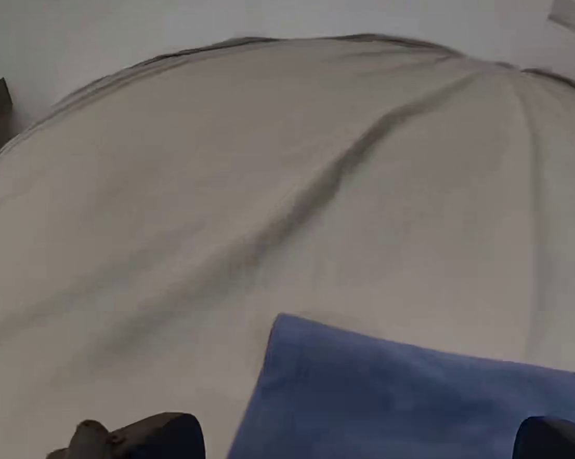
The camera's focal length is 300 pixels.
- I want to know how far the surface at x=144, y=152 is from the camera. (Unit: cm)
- around 27.5 centimetres
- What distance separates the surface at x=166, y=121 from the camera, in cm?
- around 32.4 centimetres
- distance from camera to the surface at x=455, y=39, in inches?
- around 25.2 inches
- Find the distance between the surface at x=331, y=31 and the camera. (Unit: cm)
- around 70.3 centimetres
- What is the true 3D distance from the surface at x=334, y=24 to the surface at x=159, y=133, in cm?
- around 64.3 centimetres
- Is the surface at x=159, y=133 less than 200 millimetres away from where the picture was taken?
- nope
